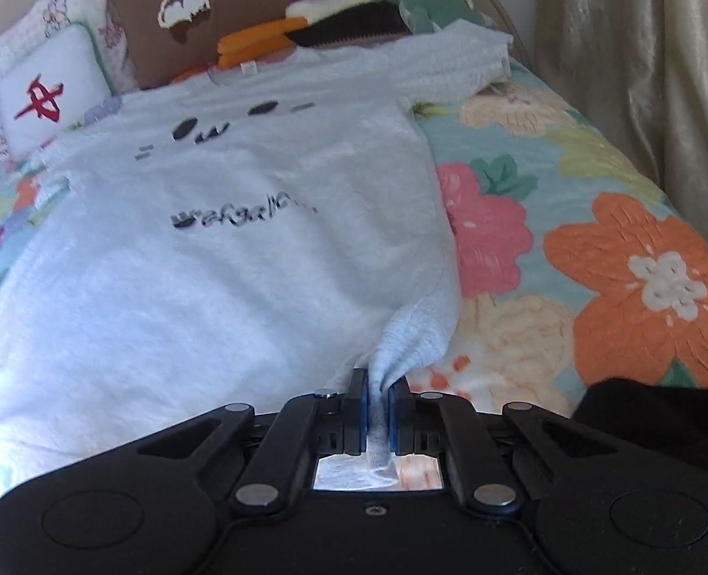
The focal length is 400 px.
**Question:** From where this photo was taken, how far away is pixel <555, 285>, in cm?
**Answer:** about 23.6cm

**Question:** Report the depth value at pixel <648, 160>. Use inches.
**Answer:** about 20.6in

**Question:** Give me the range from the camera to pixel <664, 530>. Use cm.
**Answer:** about 3.8cm

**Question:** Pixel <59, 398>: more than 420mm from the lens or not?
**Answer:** no

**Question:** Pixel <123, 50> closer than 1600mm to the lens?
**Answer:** yes

